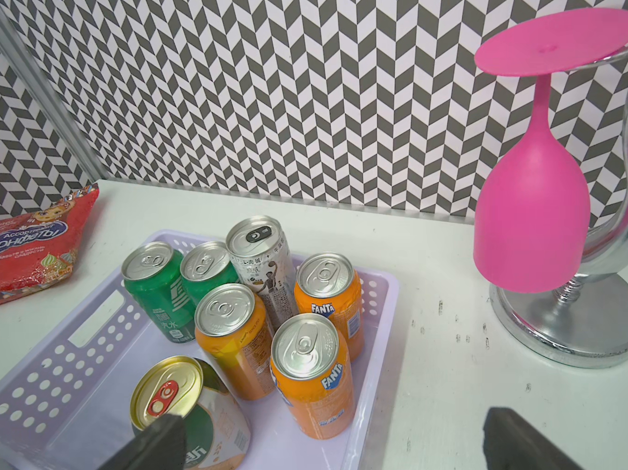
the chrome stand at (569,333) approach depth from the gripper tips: 19.0 cm
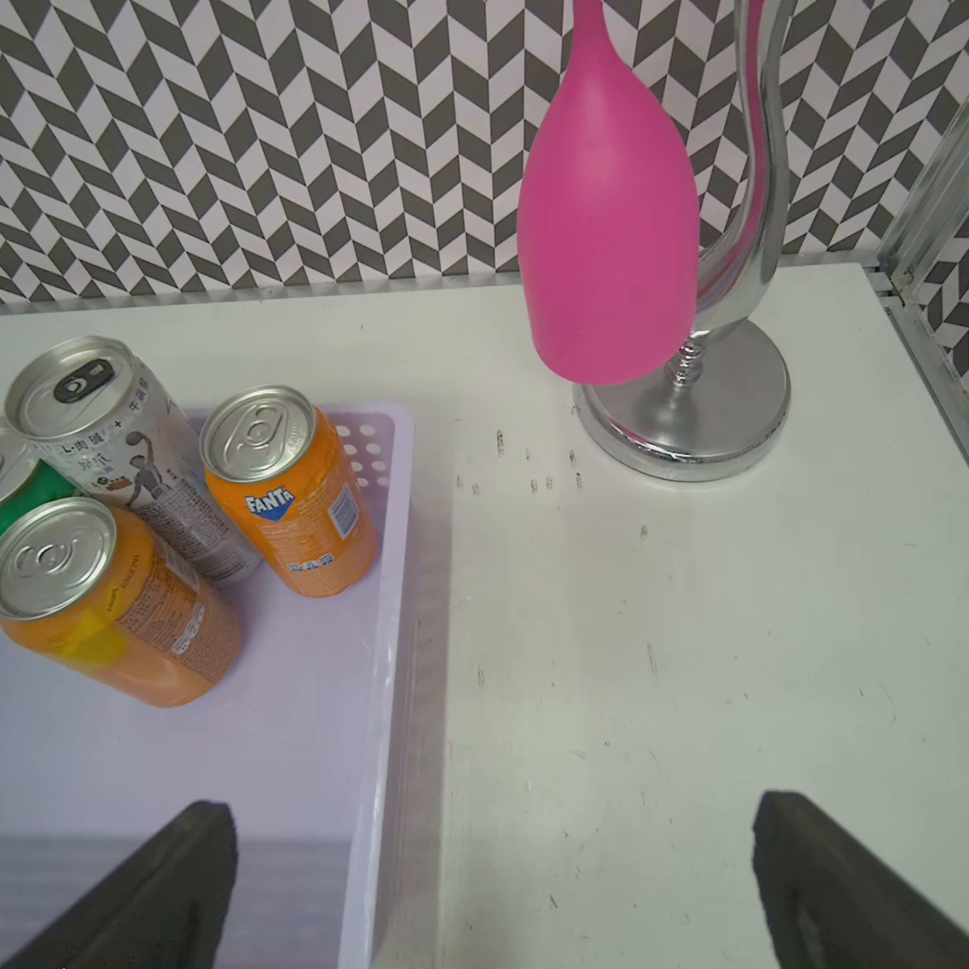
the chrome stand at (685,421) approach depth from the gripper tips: 28.8 cm
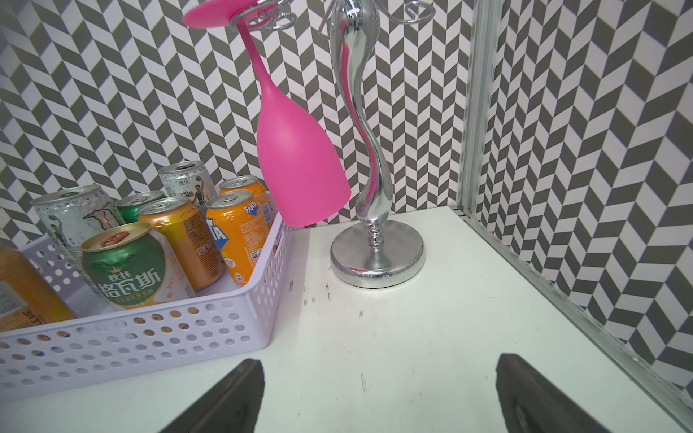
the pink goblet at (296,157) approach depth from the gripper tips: 16.2 cm
